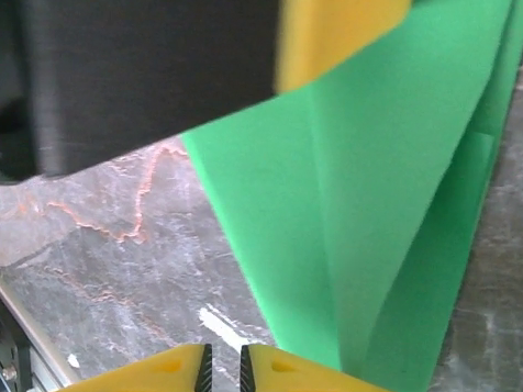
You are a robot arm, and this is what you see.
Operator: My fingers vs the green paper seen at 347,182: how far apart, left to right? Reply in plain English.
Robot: It comes to 2.7 centimetres right.
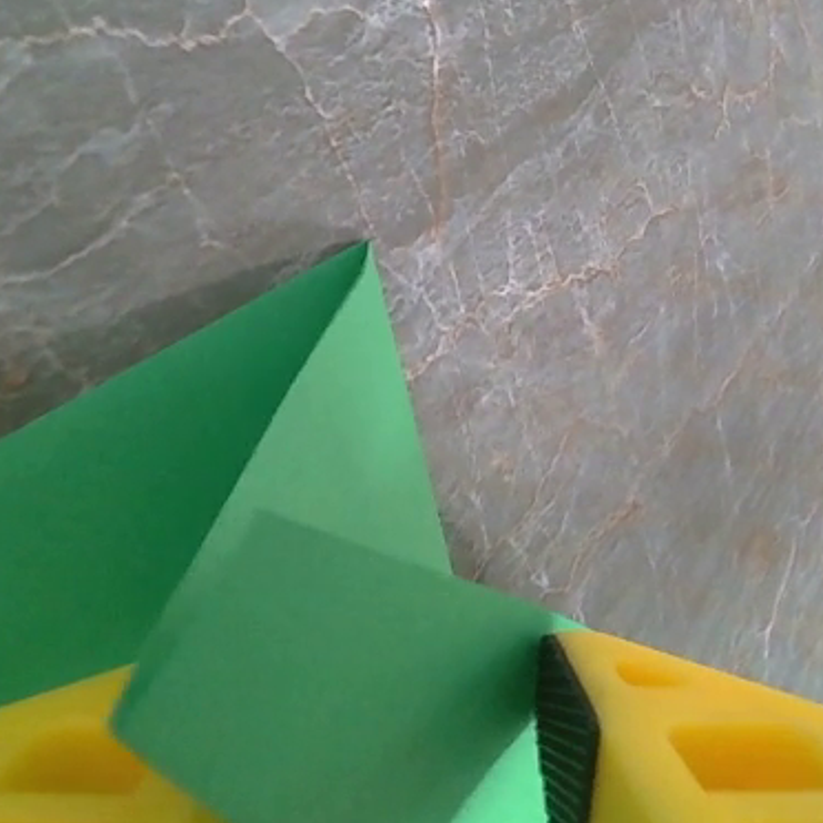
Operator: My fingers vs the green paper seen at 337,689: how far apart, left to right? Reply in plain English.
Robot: It comes to 0.6 centimetres left.
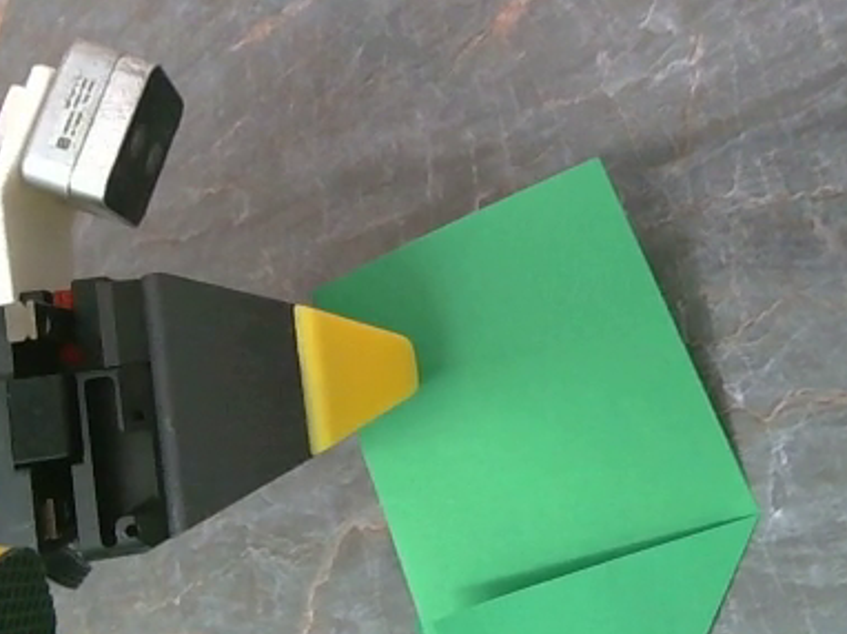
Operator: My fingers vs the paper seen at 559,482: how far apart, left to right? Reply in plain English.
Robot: It comes to 2.4 centimetres right.
